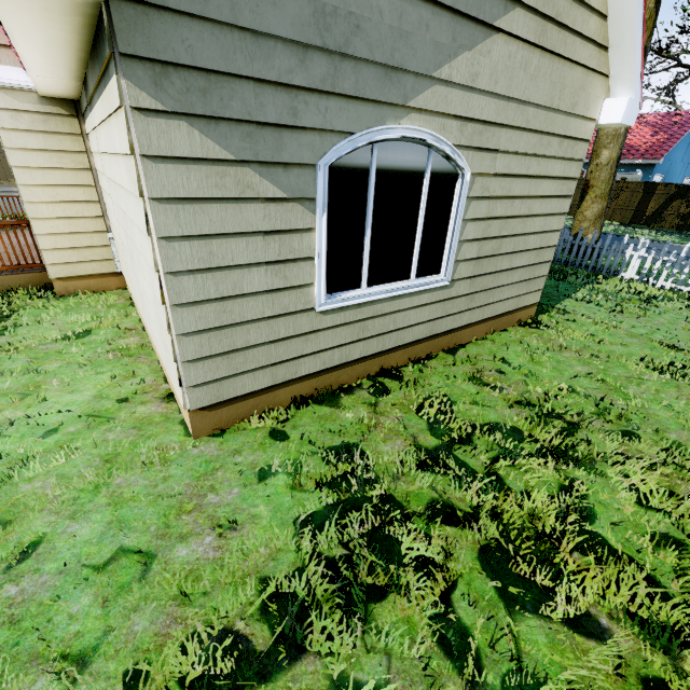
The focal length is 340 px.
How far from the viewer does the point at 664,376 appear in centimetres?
473

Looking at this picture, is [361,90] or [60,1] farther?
[361,90]

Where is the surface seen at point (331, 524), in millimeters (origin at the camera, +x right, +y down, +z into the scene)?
(-100, 1329, 2555)

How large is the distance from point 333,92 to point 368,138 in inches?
18.2

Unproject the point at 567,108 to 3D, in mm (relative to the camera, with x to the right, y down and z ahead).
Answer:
(2856, -3036, 4426)

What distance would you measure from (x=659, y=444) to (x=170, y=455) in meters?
4.75

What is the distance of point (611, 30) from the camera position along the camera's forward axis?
14.1ft

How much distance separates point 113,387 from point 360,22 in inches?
166

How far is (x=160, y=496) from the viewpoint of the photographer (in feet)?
8.84

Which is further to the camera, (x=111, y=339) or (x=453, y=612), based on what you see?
(x=111, y=339)

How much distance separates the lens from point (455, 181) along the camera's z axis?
389cm

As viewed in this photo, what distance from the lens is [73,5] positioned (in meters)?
1.89

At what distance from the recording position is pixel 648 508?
111 inches

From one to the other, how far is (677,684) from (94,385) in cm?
521

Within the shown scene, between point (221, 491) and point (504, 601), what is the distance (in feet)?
6.95

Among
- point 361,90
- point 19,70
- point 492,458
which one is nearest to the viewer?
point 361,90

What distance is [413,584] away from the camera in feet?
7.25

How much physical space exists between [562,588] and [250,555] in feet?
6.68

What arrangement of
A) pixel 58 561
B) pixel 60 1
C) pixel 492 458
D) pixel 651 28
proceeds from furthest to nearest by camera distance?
pixel 651 28, pixel 492 458, pixel 58 561, pixel 60 1

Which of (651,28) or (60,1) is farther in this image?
(651,28)

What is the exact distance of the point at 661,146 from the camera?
23.4 meters

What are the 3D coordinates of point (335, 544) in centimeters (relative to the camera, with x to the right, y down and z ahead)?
(-6, 139, 240)

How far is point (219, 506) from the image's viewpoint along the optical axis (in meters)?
2.64
